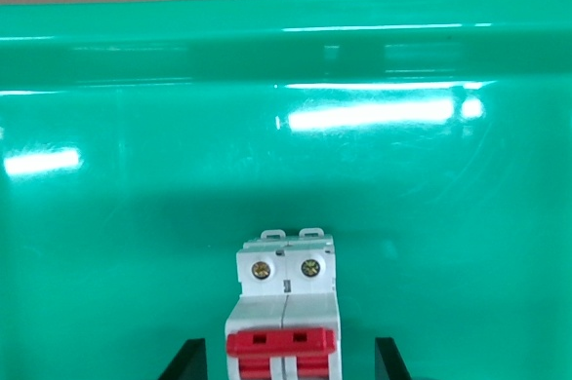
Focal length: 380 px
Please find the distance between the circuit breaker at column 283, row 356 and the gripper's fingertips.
4.8 cm
